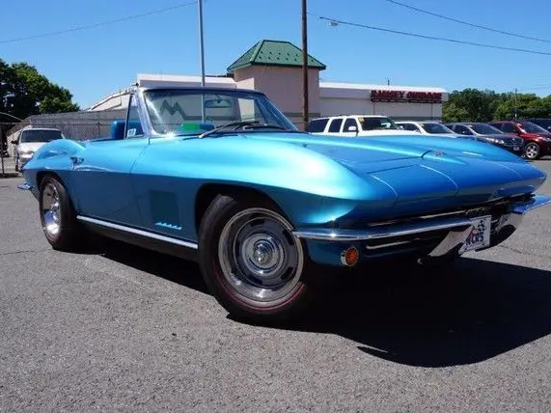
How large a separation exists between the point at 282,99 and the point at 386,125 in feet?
44.8

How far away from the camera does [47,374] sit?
278 centimetres

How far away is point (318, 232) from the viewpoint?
9.37 ft

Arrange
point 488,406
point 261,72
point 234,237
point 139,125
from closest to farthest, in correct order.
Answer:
point 488,406 → point 234,237 → point 139,125 → point 261,72

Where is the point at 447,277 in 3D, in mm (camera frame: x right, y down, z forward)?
(1329, 549, 4472)

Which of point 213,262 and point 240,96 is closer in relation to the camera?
point 213,262

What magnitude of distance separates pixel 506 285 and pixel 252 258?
2032mm

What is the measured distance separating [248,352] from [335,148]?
1.28 m

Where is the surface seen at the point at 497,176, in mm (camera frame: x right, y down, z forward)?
(1309, -179, 3405)

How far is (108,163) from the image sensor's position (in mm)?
4395

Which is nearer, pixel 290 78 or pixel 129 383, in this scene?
pixel 129 383

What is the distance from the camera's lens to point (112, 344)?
314 centimetres

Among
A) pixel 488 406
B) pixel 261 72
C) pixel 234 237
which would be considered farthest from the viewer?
pixel 261 72

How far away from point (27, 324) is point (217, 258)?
47.2 inches

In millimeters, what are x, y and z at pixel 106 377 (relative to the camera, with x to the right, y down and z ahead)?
(-792, 803, 2736)

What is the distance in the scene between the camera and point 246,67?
29.6m

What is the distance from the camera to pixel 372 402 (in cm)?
246

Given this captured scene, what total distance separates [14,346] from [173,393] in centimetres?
110

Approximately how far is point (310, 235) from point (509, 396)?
3.75ft

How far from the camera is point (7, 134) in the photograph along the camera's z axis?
42.2m

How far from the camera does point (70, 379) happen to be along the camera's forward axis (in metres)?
2.72

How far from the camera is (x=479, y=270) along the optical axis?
468 centimetres

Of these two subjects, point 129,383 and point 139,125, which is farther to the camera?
point 139,125
